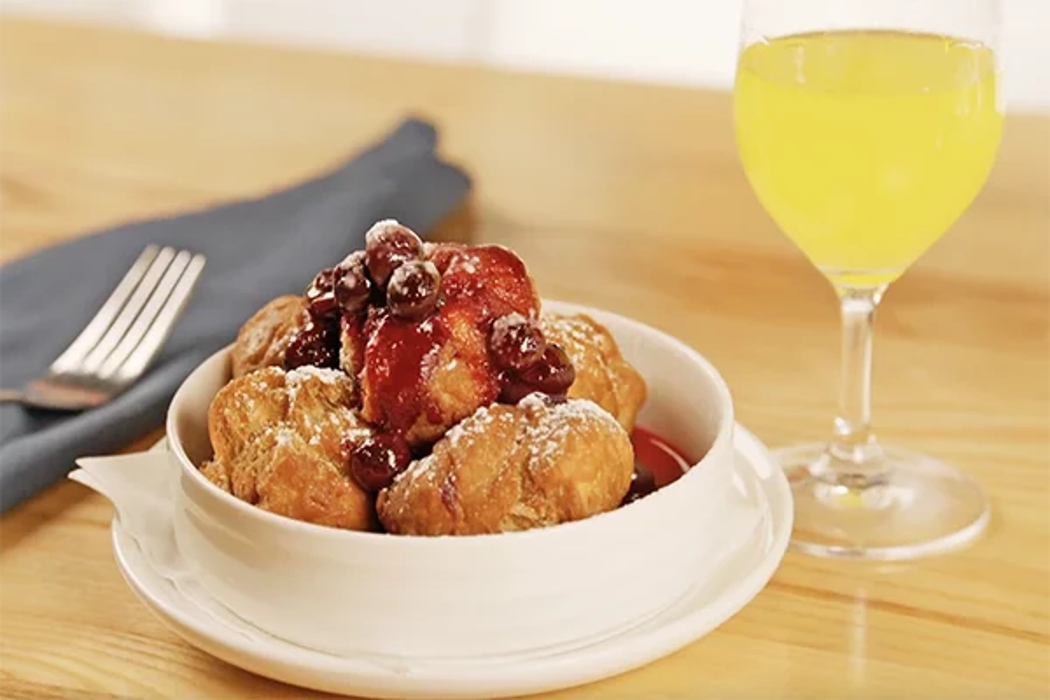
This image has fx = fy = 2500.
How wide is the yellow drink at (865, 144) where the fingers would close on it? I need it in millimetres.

75mm

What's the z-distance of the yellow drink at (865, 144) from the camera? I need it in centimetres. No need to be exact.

74cm

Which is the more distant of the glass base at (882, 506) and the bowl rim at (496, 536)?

the glass base

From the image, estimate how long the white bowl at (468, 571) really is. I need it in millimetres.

134mm

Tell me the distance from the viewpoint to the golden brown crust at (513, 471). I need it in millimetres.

645mm

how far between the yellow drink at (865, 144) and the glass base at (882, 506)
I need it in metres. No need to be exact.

0.11m

